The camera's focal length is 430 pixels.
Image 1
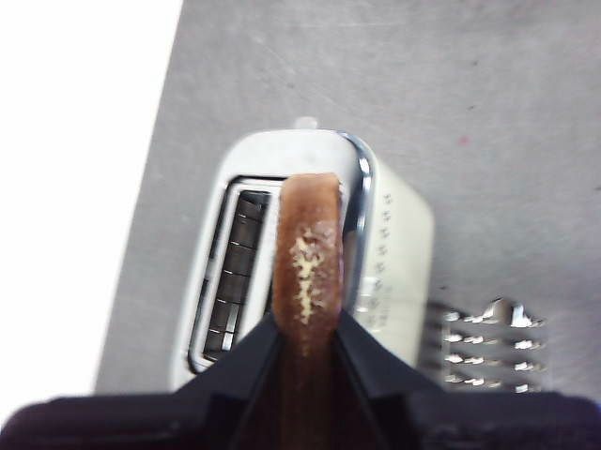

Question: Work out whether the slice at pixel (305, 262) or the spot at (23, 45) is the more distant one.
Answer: The spot at (23, 45).

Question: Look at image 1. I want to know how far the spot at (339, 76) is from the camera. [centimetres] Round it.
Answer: About 56 centimetres.

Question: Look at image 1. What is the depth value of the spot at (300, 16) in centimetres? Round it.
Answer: About 62 centimetres.

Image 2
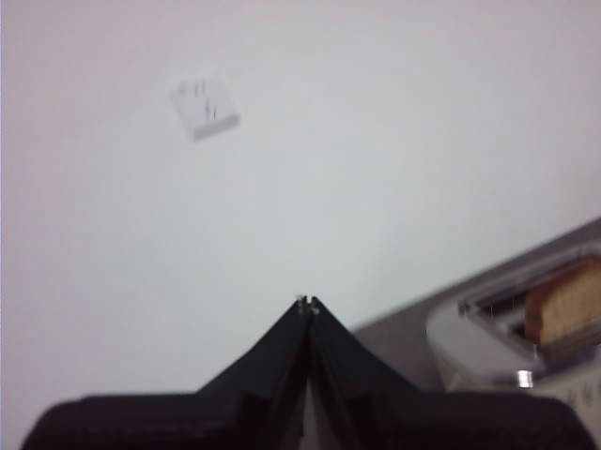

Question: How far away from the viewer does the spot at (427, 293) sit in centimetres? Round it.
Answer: About 88 centimetres.

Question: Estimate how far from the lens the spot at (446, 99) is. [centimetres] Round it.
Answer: About 81 centimetres.

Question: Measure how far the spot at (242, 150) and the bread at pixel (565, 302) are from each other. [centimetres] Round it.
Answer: About 56 centimetres.

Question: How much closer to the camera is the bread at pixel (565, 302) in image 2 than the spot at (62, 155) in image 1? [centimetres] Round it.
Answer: 29 centimetres.

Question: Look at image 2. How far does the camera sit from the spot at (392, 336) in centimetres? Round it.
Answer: About 77 centimetres.

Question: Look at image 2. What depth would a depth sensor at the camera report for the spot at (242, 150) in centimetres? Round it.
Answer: About 76 centimetres.

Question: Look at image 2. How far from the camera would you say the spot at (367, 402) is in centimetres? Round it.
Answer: About 6 centimetres.

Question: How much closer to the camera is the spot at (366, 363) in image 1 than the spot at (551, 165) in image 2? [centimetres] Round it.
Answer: 79 centimetres.

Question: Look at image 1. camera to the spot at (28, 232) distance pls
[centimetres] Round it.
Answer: About 60 centimetres.

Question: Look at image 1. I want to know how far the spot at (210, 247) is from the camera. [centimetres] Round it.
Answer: About 37 centimetres.

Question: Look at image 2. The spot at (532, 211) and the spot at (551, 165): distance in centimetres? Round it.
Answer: About 10 centimetres.

